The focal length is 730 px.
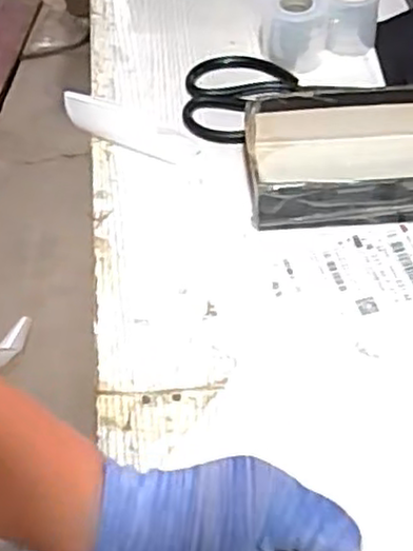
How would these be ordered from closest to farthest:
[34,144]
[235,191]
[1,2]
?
[235,191]
[34,144]
[1,2]

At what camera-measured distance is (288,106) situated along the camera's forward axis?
1.997 feet

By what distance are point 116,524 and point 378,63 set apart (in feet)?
1.736

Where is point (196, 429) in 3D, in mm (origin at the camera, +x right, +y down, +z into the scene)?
(-6, 102, 506)

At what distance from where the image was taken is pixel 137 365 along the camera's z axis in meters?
0.532

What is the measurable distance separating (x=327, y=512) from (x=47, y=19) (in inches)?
76.30

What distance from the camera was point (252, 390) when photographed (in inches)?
20.34

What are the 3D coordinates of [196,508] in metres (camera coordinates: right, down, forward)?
(-0.004, 0.104, 0.345)

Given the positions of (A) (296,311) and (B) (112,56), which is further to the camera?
(B) (112,56)

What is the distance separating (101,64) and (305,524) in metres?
0.502

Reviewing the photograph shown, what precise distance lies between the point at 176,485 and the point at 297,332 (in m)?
0.204

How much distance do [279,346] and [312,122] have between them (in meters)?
0.207

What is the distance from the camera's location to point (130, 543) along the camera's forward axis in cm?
34.1

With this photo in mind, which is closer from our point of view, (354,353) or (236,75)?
(354,353)

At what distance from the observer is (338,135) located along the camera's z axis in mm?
629

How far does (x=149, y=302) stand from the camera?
1.826 ft

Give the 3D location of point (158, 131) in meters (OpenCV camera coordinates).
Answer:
(-0.042, -0.126, 0.629)

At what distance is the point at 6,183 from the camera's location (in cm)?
171.7

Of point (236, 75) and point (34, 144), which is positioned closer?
point (236, 75)

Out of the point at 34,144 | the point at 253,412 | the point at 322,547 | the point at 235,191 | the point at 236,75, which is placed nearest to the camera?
the point at 322,547

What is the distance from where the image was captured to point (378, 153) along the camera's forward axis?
2.096 ft

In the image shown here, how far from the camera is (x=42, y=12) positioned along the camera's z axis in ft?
6.722

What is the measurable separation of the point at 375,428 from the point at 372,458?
0.067 feet
